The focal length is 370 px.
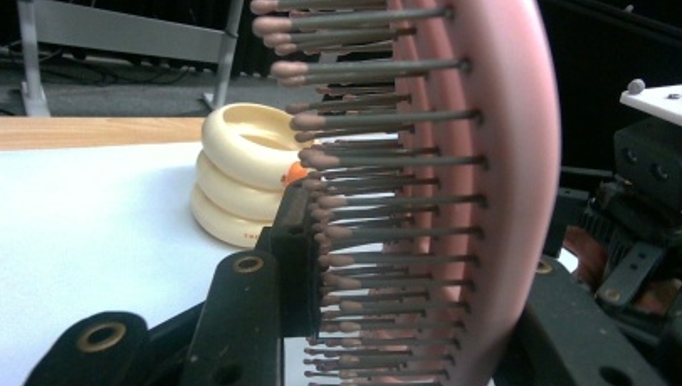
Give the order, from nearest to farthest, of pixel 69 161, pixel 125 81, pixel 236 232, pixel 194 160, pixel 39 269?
pixel 39 269 → pixel 236 232 → pixel 69 161 → pixel 194 160 → pixel 125 81

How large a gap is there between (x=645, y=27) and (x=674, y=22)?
5.0cm

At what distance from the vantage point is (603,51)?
0.959m

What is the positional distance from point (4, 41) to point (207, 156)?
6.328 feet

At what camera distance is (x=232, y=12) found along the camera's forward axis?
1.608m

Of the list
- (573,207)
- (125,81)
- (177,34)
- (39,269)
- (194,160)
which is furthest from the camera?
(125,81)

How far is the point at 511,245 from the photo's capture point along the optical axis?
0.189 feet

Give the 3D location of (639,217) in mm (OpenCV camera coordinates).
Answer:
(152, 12, 187)

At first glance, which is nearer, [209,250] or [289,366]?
[289,366]

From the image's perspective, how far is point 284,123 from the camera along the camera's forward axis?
334 mm

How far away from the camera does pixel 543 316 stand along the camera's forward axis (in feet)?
0.199

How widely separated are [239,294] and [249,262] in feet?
0.038

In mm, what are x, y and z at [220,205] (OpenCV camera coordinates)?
(-97, 10, 293)

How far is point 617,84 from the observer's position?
0.945m

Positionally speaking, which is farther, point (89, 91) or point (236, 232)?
point (89, 91)

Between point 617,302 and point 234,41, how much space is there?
180.4cm

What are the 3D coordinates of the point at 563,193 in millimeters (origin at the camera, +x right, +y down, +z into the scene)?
(133, 1, 219)

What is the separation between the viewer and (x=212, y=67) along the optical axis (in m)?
2.182

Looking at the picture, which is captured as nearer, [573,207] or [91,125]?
[573,207]

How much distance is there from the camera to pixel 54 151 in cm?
33.3

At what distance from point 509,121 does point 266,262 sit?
52 mm

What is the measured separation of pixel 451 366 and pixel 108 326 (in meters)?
0.064

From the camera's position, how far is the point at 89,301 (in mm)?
232
